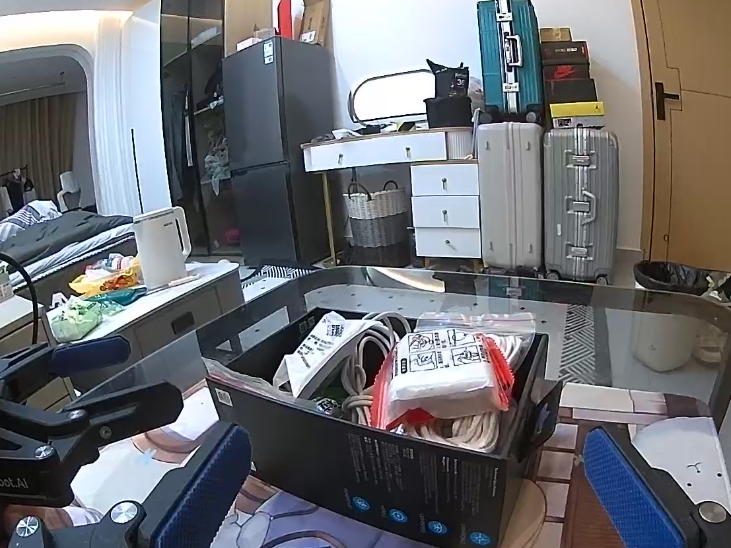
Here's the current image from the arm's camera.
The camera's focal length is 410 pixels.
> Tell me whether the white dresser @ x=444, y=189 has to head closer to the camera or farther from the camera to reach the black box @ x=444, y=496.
closer
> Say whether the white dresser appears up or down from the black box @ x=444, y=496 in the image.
up
